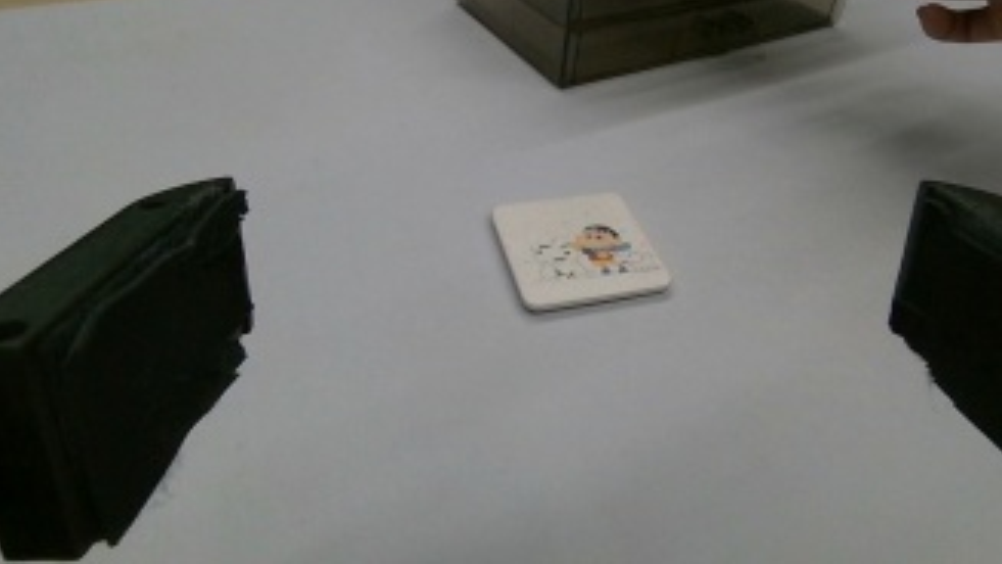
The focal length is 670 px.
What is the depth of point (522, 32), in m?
0.384
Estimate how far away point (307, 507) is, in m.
0.177
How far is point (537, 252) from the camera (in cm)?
25.4
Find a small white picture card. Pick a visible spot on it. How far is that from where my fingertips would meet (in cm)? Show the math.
Where the fingertips would meet: at (584, 240), depth ≈ 11.4 cm
Small white picture card: at (577, 249), depth ≈ 25.7 cm
Forward = object depth - fingertip depth = 25.7 - 11.4 = 14.3 cm
Right of the fingertips ≈ 1.0 cm
Down from the fingertips ≈ 1.3 cm
Straight-line distance = sqrt(forward^2 + right^2 + down^2) = sqrt(14.3^2 + 1.0^2 + 1.3^2) = 14.4 cm
